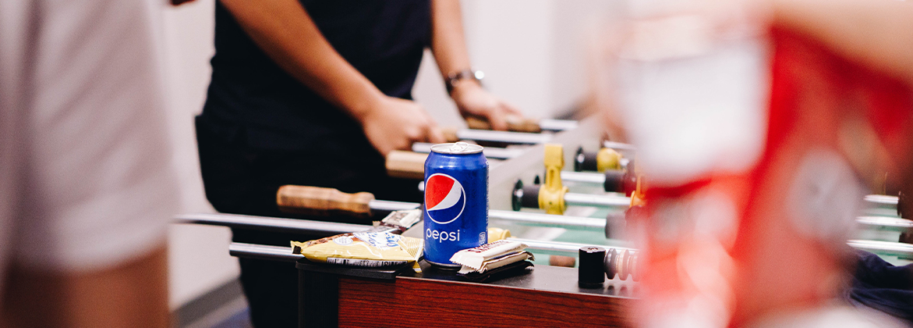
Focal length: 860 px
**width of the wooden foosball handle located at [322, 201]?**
Approximately 3.4 cm.

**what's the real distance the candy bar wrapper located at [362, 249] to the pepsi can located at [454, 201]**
My estimate is 10.2 cm.

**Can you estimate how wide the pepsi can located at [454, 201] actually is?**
6.1 cm, roughly.

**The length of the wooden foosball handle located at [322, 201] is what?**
I'd guess 12.1 cm.

